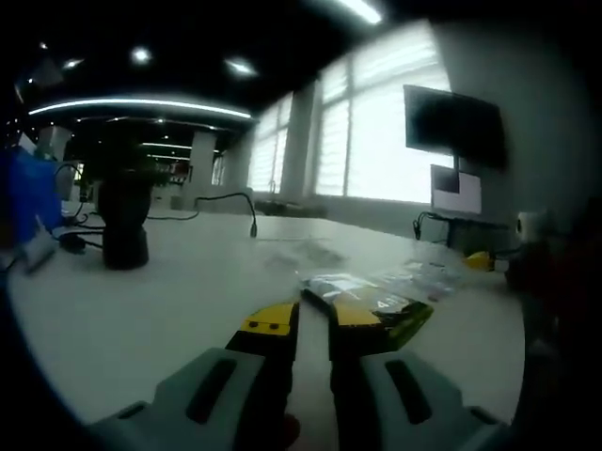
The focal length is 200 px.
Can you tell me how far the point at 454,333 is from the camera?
14.3cm

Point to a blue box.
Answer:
[28, 188]

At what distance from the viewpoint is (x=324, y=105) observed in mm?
2251

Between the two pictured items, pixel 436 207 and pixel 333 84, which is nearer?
pixel 436 207

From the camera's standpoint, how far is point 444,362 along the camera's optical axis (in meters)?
0.105

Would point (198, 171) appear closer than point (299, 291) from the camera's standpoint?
No

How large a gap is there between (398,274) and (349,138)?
6.122ft

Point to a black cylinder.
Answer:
(124, 225)

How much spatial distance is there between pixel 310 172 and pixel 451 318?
94.22 inches

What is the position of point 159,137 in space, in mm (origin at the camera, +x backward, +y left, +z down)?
(-3950, 3997, -2206)

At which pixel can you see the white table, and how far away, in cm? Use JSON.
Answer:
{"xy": [170, 301], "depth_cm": 17.4}

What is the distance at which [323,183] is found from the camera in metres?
2.310

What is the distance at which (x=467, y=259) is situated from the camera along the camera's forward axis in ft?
0.888

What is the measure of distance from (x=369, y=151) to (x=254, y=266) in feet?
5.586

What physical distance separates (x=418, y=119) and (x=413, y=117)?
0.026 m

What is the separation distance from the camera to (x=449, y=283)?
0.288m

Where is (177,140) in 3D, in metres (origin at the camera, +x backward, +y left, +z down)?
(-4.199, 3.474, -2.107)

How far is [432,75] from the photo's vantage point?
104.0cm

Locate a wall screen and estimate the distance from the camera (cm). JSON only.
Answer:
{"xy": [454, 127], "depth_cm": 70.9}

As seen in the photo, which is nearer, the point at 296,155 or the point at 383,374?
the point at 383,374

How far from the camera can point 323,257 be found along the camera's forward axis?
440 mm

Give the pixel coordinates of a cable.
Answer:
[253,229]
